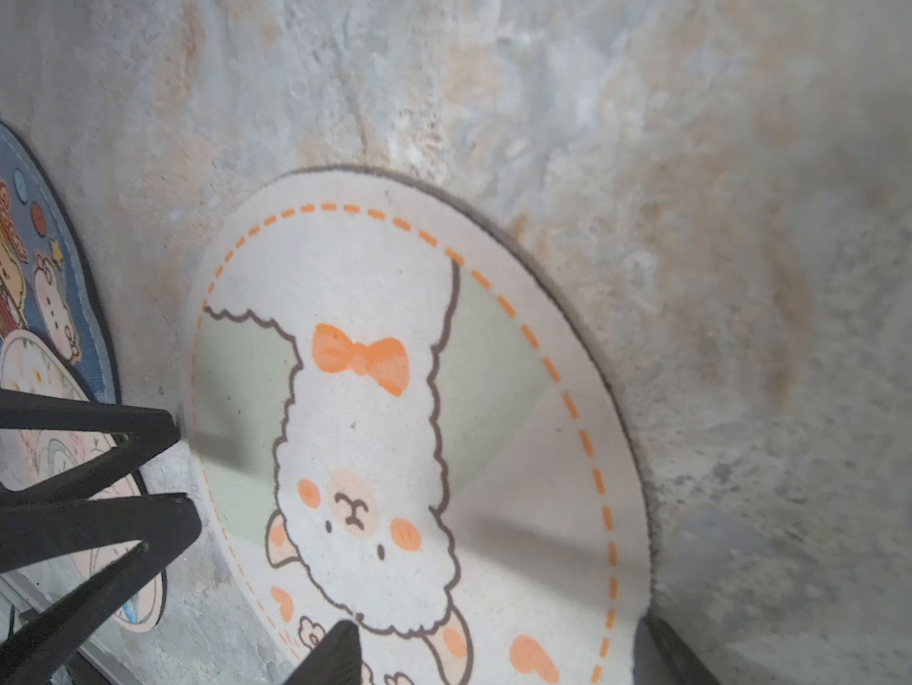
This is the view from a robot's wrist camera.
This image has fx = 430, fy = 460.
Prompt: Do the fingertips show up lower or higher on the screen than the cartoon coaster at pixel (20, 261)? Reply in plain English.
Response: The fingertips are lower in the photo.

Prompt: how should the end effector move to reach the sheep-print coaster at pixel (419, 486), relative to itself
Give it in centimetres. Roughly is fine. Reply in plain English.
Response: The displacement from the fingertips to the sheep-print coaster at pixel (419, 486) in the end-effector frame is 2 centimeters left, 1 centimeter up and 3 centimeters forward.

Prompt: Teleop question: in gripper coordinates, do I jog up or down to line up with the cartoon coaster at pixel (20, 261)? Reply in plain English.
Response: In the tool frame, pointing straight at the cartoon coaster at pixel (20, 261) requires the gripper to move up.

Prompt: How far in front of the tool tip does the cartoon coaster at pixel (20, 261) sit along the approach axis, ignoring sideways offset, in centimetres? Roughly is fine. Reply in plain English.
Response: Along the gripper's pointing direction, the cartoon coaster at pixel (20, 261) lies ahead of the fingertips by 16 centimeters.

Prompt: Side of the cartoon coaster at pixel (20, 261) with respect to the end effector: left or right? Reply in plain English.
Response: Aligning the TCP with the cartoon coaster at pixel (20, 261) requires a shift to the left.

